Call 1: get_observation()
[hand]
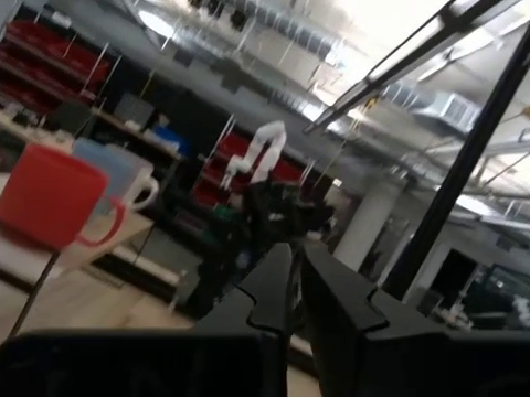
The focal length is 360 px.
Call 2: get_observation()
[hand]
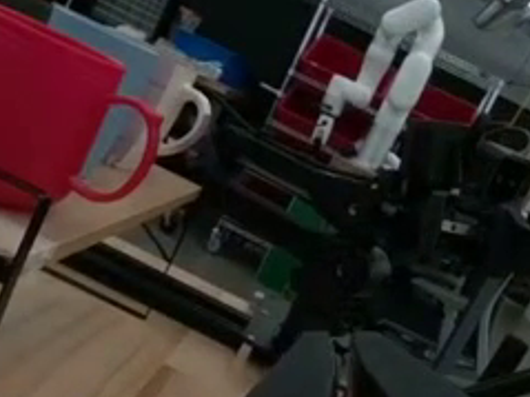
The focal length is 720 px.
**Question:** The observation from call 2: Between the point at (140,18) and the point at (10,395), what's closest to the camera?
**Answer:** the point at (10,395)

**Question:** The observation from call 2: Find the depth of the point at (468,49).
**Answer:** 4.56 m

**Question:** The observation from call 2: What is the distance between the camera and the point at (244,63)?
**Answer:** 4.59 m

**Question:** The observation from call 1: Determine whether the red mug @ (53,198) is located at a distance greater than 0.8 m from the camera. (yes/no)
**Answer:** no

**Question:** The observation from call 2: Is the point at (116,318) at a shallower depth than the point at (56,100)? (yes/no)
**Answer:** no

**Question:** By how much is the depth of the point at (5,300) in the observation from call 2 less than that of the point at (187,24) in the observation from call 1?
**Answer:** 4.05 m

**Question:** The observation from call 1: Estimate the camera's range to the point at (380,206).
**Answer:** 5.06 m

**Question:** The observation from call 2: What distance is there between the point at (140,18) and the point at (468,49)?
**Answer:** 2.08 m

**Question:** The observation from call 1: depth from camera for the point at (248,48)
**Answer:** 4.24 m

